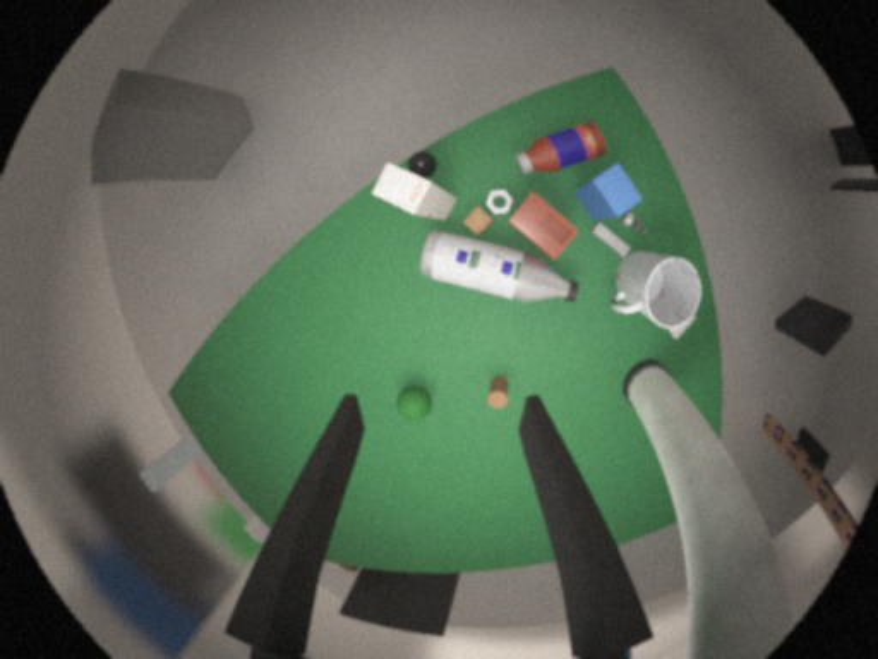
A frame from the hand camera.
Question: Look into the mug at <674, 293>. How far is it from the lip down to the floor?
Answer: approx. 0.105m

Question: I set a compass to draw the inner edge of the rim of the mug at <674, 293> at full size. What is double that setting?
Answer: approx. 0.083m

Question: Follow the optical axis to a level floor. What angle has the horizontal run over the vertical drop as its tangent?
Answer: approx. 23 deg

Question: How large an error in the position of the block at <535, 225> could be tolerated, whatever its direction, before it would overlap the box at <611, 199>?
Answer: approx. 0.043m

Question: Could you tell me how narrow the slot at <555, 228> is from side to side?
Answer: approx. 0.021m

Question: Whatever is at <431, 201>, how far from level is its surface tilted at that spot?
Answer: approx. 90 deg

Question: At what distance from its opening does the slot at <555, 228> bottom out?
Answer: approx. 0.010m

